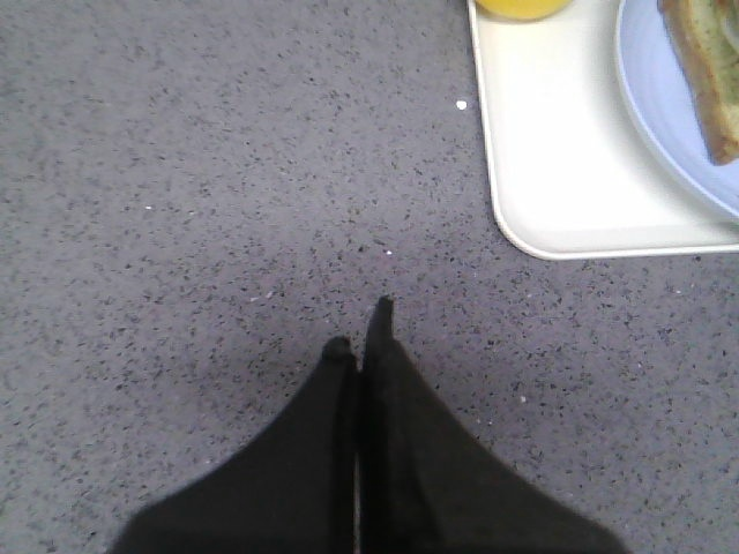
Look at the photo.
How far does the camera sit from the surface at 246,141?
Its depth is about 13.3 inches.
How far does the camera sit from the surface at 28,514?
Its depth is about 10.9 inches.
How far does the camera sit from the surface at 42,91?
Its depth is about 13.6 inches.
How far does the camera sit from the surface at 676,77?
Its depth is about 13.9 inches.
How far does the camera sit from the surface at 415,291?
Its depth is about 12.3 inches.
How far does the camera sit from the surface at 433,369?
Its depth is about 11.8 inches.
